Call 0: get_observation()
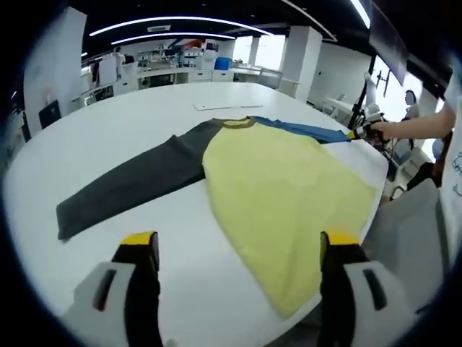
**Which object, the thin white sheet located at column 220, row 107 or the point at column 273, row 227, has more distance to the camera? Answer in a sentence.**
In terms of distance to the camera, between the thin white sheet located at column 220, row 107 and the point at column 273, row 227 the larger belongs to the thin white sheet located at column 220, row 107.

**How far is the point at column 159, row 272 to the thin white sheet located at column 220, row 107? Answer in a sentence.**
As the crow flies, the point at column 159, row 272 to the thin white sheet located at column 220, row 107 is 54.8 centimeters.

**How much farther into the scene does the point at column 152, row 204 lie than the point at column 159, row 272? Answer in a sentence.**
The range offset of the point at column 152, row 204 beyond the point at column 159, row 272 is 7.0 centimeters.

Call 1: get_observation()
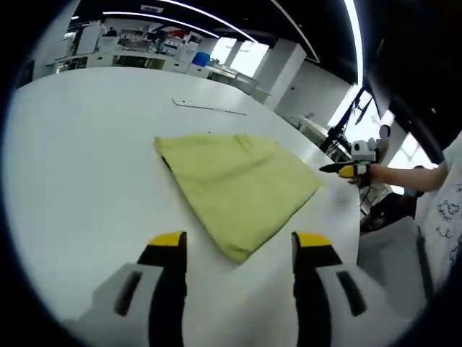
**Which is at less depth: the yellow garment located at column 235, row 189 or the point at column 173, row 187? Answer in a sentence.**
For the yellow garment located at column 235, row 189 versus the point at column 173, row 187, closer to the camera is the point at column 173, row 187.

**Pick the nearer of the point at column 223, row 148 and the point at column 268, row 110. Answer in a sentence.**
Checking the point at column 223, row 148 against the point at column 268, row 110, the one with less depth is the point at column 223, row 148.

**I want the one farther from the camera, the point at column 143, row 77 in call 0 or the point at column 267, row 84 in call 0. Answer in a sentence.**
Comparing how far the point at column 143, row 77 in call 0 and the point at column 267, row 84 in call 0 are from the camera, the farther is the point at column 267, row 84 in call 0.

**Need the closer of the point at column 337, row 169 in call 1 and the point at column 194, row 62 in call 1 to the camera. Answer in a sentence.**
When the point at column 337, row 169 in call 1 and the point at column 194, row 62 in call 1 are compared by distance to the camera, the closer is the point at column 337, row 169 in call 1.

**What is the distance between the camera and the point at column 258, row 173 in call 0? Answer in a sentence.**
Measured from the camera, the point at column 258, row 173 in call 0 is 27.8 centimeters away.

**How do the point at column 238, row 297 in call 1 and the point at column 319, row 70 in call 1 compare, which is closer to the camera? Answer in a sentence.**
Of the point at column 238, row 297 in call 1 and the point at column 319, row 70 in call 1, the lower depth value goes to the point at column 238, row 297 in call 1.

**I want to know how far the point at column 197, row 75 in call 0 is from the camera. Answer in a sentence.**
The distance between the camera and the point at column 197, row 75 in call 0 comes out to 202.0 centimeters.

